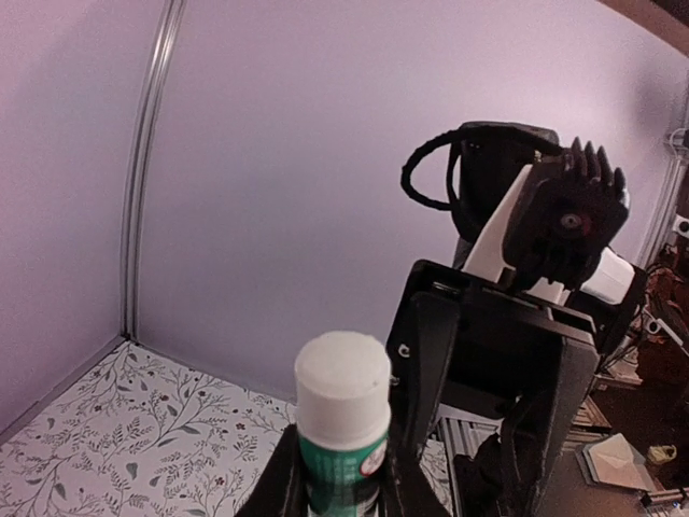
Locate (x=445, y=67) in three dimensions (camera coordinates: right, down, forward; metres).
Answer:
(0.175, -0.313, 0.548)

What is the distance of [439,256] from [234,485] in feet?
1.666

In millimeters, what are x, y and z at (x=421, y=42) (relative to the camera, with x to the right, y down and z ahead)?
(135, -356, 541)

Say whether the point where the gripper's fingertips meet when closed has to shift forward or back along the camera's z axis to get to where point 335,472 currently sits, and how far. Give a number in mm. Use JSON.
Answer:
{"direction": "back", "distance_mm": 23}

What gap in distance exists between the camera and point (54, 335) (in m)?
0.500

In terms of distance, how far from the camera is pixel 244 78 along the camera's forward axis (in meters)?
0.586

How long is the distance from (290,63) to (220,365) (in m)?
0.621

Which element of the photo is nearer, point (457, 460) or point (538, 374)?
point (538, 374)

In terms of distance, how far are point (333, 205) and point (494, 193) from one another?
1.460 ft

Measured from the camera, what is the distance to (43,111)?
1.213 feet

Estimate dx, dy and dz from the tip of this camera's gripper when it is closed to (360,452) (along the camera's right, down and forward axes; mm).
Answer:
(4, -10, -25)

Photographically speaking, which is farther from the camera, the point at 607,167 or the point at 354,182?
the point at 354,182

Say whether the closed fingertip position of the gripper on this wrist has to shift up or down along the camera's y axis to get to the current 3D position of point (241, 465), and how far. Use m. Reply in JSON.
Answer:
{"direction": "down", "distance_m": 0.283}

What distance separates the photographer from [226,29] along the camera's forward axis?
0.564 m

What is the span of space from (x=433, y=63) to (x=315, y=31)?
0.208 m

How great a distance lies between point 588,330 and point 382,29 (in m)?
0.574

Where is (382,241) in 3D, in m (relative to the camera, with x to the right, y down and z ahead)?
(0.072, -0.020, 0.637)

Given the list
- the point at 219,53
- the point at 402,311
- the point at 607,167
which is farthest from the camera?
the point at 219,53

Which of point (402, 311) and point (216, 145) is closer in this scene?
point (402, 311)

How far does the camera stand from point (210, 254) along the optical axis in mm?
678

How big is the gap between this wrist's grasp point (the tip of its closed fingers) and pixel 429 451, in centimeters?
65.2

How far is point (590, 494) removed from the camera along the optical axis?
1.750 feet

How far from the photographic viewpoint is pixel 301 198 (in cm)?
63.2

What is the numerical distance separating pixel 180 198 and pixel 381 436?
0.680m

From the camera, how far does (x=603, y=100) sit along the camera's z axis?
0.522 metres

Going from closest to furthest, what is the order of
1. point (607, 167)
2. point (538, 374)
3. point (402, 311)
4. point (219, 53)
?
point (607, 167), point (538, 374), point (402, 311), point (219, 53)

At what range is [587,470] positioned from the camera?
0.606 meters
